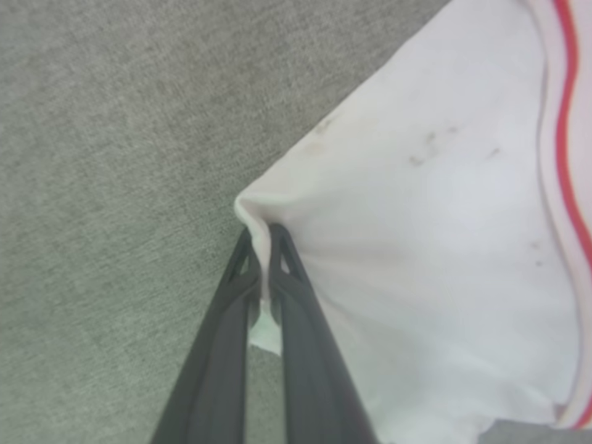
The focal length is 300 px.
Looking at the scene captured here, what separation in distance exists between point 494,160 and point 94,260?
0.135 metres

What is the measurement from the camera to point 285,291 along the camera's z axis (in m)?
0.077

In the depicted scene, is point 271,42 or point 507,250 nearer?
point 271,42

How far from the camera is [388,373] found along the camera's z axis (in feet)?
0.388

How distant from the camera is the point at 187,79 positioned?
0.269ft

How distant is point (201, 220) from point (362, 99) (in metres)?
0.062

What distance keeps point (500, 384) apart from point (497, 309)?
0.033 m

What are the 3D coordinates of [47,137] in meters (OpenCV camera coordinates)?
(-0.074, -0.025, 0.084)

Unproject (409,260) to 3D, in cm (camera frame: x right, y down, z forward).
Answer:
(4.0, 1.3, 10.9)

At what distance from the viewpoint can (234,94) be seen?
3.29 inches

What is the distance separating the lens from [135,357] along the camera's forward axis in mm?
102

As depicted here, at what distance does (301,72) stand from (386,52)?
2.4 cm

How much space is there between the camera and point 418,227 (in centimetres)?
10.7

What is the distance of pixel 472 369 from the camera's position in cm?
11.8

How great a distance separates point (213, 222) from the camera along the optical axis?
0.300ft

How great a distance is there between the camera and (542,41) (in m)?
0.093

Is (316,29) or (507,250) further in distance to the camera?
(507,250)

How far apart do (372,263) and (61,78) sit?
0.113m

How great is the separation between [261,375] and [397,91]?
0.343 ft

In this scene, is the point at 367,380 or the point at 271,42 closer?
the point at 271,42

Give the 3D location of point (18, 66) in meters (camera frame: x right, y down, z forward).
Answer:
(-0.082, -0.046, 0.079)
